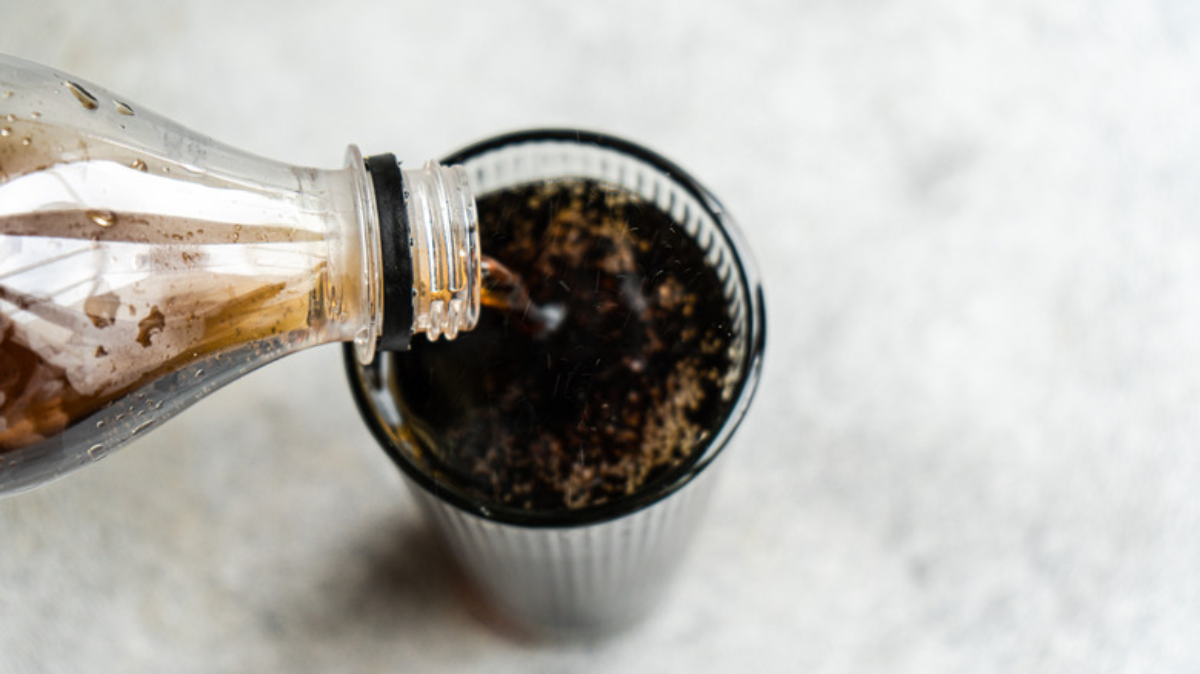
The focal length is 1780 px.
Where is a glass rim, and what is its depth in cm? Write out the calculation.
Position in the image: (659, 483)
Edges: (474, 514), (714, 197)
Apparent span = sqrt((714 - 474)^2 + (514 - 197)^2) = 398 px
Physical span ≈ 6.9 cm
Distance = focal length * physical span / apparent span = 1780 * 6.9 / 398 = 30.9 cm
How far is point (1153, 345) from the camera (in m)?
0.415
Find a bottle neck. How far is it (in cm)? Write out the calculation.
Position in the image: (422, 251)
Edges: (417, 170), (430, 339)
Apparent span = sqrt((430 - 417)^2 + (339 - 170)^2) = 169 px
Physical span ≈ 2.8 cm
Distance = focal length * physical span / apparent span = 1780 * 2.8 / 169 = 29.5 cm
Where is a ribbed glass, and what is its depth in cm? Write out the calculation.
Position in the image: (610, 533)
Edges: (550, 630), (633, 145)
Apparent span = sqrt((633 - 550)^2 + (630 - 145)^2) = 492 px
Physical span ≈ 9.3 cm
Distance = focal length * physical span / apparent span = 1780 * 9.3 / 492 = 33.6 cm
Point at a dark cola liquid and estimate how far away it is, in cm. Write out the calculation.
Position in the image: (573, 353)
Edges: (471, 491), (671, 220)
Apparent span = sqrt((671 - 471)^2 + (491 - 220)^2) = 337 px
Physical span ≈ 6.3 cm
Distance = focal length * physical span / apparent span = 1780 * 6.3 / 337 = 33.3 cm
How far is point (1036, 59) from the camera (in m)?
0.443
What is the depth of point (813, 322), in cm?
41.4
